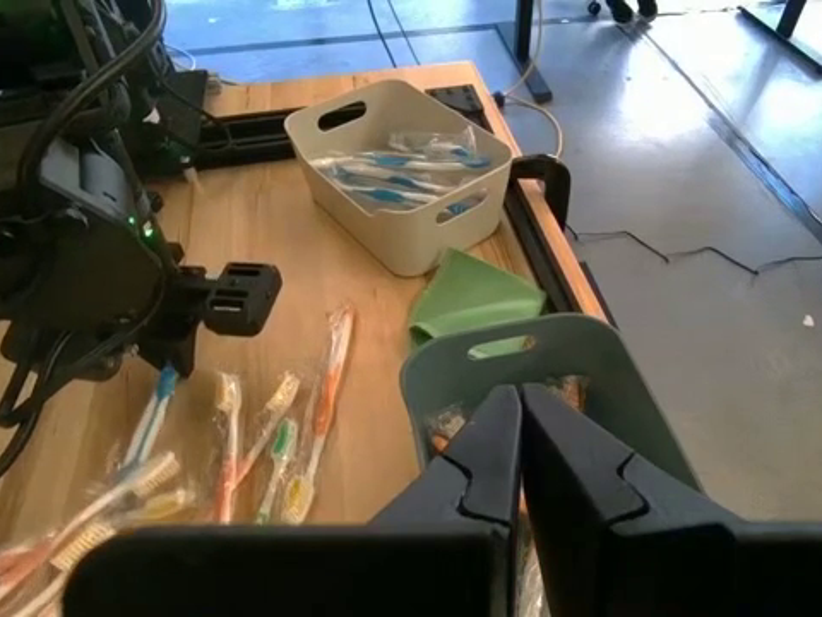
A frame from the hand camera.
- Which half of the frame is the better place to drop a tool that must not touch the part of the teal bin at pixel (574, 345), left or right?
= left
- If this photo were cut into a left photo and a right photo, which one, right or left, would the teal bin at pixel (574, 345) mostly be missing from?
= left
